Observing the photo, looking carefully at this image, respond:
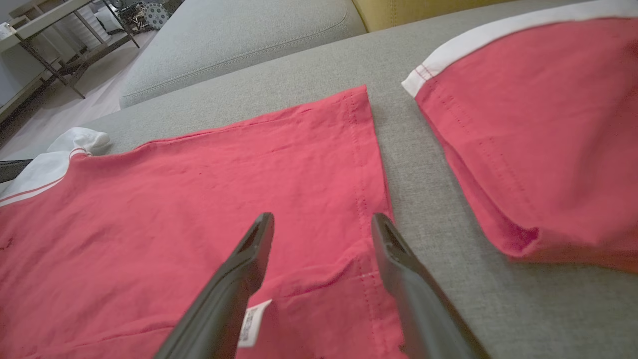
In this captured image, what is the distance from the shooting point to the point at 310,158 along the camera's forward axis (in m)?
0.184

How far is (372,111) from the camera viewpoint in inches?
7.97

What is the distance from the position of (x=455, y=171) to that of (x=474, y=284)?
0.060 metres

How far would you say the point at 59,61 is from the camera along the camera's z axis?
2.098 metres

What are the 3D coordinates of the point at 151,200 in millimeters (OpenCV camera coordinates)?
(-137, 17, 200)

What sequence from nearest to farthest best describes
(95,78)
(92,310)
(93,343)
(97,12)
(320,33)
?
1. (93,343)
2. (92,310)
3. (320,33)
4. (95,78)
5. (97,12)

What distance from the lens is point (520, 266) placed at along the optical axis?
113 millimetres

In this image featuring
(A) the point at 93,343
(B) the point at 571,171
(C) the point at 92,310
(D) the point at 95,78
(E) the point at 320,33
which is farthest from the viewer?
(D) the point at 95,78

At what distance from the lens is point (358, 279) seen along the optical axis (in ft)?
0.381

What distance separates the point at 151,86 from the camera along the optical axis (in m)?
0.516

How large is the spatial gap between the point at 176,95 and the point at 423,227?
35.0cm

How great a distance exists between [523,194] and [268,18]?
55.1 centimetres

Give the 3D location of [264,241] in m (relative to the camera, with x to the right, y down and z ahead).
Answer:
(-0.021, 0.024, 0.094)

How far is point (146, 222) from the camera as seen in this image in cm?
18.7

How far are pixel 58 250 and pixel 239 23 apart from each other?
19.77 inches

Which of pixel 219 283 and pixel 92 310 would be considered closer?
pixel 219 283

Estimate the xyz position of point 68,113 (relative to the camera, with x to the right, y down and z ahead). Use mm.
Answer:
(-1658, -440, 1600)

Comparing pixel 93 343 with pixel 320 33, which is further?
pixel 320 33

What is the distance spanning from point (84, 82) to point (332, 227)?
2.680 metres

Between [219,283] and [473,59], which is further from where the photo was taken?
[473,59]

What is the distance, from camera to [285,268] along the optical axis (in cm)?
13.8

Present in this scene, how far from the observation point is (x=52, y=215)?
23.0 centimetres

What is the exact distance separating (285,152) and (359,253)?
0.102 meters
